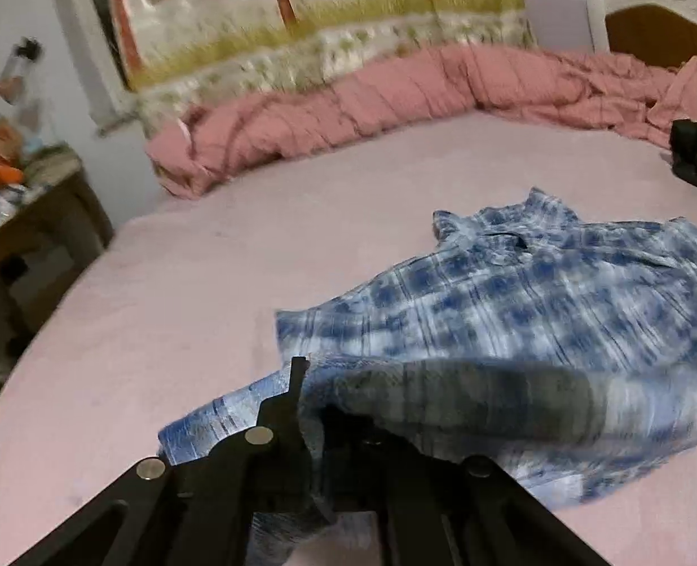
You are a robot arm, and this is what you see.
### Locate a blue plaid shirt with one point.
x=551, y=296

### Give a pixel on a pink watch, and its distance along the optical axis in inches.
pink watch not visible

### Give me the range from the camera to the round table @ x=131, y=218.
not found

### is the camera less than 36 inches away from pixel x=80, y=207
(Y/N)
N

